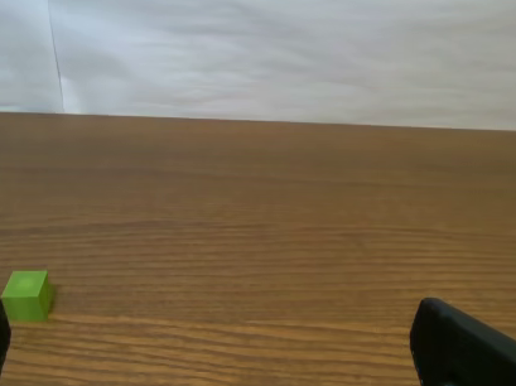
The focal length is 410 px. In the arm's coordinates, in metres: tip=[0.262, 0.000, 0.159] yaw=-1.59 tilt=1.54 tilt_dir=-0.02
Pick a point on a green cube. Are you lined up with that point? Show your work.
Green cube: at (28, 295)
Where the gripper would land if lowered straight down: below the picture
Error right in the picture ≈ -0.128 m
Error up in the picture ≈ 0.146 m
Picture right, in the arm's axes = (cos(yaw), sin(yaw)) = (cos(-1.59), sin(-1.59)) = (-0.019, -1.000)
Picture up, in the arm's axes = (-sin(yaw), cos(yaw)) = (1.000, -0.019)
Move = error right * picture right + error up * picture up = -0.128 * (-0.019, -1.000) + 0.146 * (1.000, -0.019) = (0.148, 0.125) m
Goal = tip + move = (0.262, 0.000) + (0.148, 0.125) = (0.410, 0.125) m
Distance to move = sqrt(0.148^2 + 0.125^2) = 0.194 m
Lined up (within 0.02 m)? 0.194 >= 0.02, so no
